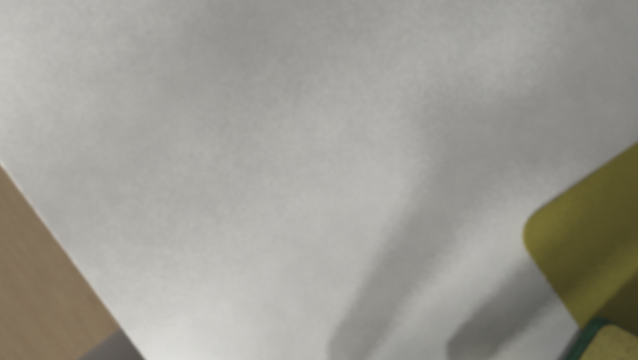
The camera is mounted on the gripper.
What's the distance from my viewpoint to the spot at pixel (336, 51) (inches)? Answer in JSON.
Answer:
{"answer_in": 5.6}
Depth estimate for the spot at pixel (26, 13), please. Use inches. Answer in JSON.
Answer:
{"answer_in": 5.9}
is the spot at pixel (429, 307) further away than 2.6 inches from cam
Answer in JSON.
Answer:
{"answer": true}
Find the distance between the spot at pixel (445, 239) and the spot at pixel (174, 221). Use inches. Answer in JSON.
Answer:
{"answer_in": 3.2}
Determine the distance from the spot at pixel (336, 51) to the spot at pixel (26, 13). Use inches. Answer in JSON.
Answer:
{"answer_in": 3.4}
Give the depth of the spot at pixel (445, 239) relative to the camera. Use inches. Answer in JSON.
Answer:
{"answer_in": 5.6}
